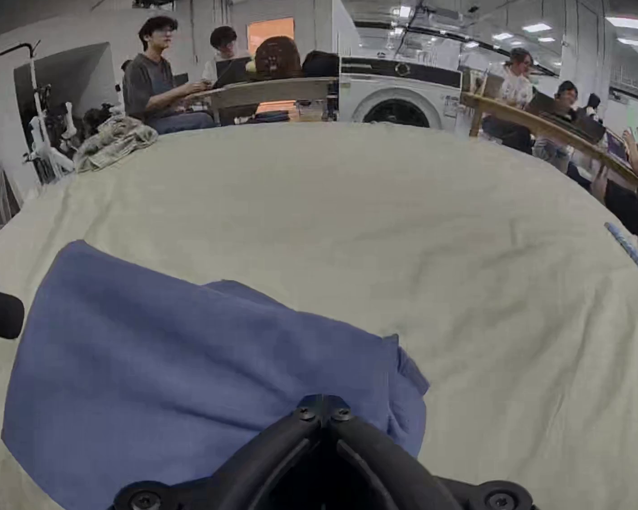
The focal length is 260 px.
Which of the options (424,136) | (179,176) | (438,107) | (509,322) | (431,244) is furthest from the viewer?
(438,107)

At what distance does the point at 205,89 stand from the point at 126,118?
2.087 ft

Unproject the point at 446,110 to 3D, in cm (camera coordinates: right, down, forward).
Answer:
(60.6, -71.9, 103.1)

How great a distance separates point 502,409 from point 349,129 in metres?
0.71

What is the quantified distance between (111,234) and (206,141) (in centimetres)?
48.6

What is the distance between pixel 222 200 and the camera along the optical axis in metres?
0.30

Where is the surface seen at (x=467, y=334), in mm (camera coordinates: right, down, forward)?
(102, 52, 150)

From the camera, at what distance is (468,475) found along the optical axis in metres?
0.08

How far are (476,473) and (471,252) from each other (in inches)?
7.53

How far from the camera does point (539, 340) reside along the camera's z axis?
139mm

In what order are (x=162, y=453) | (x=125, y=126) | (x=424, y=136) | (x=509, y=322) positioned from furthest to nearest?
1. (x=125, y=126)
2. (x=424, y=136)
3. (x=509, y=322)
4. (x=162, y=453)

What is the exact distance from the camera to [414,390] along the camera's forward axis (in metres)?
0.12

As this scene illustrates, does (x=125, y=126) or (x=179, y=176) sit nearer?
(x=179, y=176)

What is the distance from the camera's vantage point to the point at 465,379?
12.6 cm

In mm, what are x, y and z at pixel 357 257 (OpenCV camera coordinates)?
(32, 2, 213)

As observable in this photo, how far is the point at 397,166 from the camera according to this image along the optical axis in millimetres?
394

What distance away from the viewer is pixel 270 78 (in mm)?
1149

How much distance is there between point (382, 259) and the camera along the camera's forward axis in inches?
8.29

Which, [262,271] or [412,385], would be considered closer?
[412,385]

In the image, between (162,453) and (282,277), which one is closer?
(162,453)

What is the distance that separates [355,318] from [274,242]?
108mm

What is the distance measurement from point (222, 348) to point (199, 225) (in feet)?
0.55

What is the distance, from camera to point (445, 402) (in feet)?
0.38
